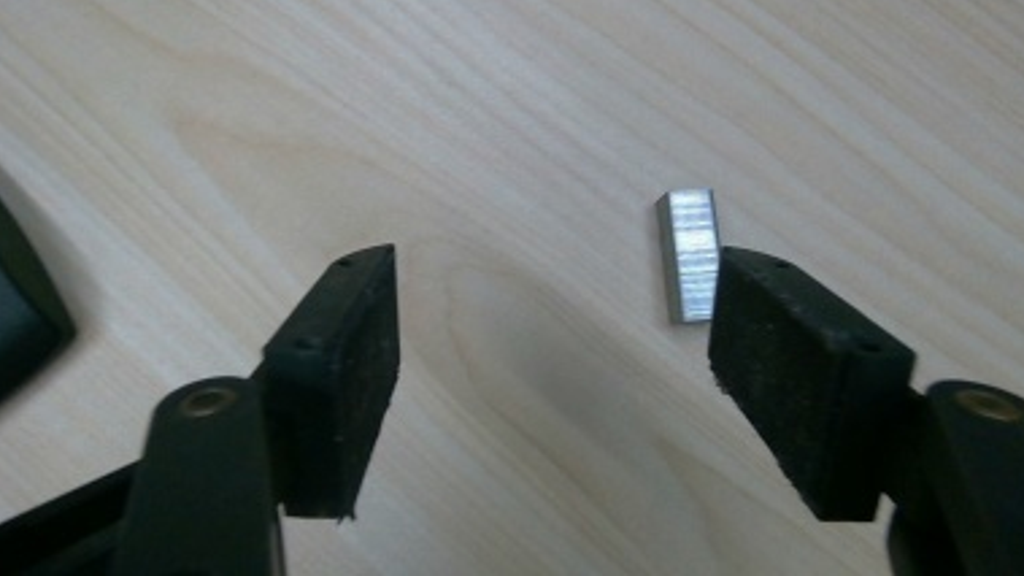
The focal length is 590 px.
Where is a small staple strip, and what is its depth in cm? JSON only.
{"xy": [687, 255], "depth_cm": 15.1}
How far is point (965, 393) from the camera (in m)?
0.066
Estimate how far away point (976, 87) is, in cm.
17.3
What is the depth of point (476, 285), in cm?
15.7
